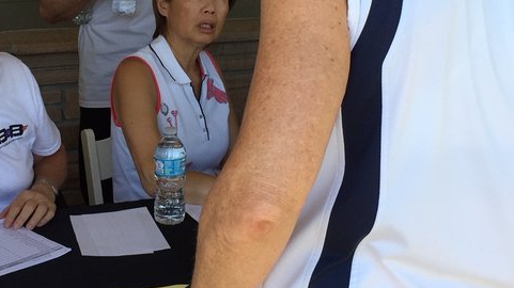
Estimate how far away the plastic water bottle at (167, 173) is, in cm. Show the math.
Opposite edges: (168, 122), (167, 225)
True size ≈ 27.6 cm
Size in the image = sqrt((168 - 167)^2 + (225 - 122)^2) = 103 px
Focal length ≈ 870 px
Distance = focal length * true size / size in the image = 870 * 27.6 / 103 = 233.1 cm
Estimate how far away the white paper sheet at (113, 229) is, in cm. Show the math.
Opposite edges: (76, 240), (160, 230)
True size ≈ 20.7 cm
Size in the image = sqrt((160 - 76)^2 + (240 - 230)^2) = 85 px
Distance = focal length * true size / size in the image = 870 * 20.7 / 85 = 211.9 cm
